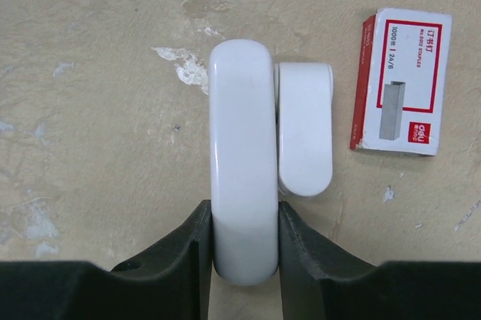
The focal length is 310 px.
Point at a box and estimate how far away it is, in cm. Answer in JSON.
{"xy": [404, 33], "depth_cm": 14.7}
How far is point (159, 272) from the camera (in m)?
0.066
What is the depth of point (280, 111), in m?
0.131
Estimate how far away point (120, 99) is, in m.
0.170
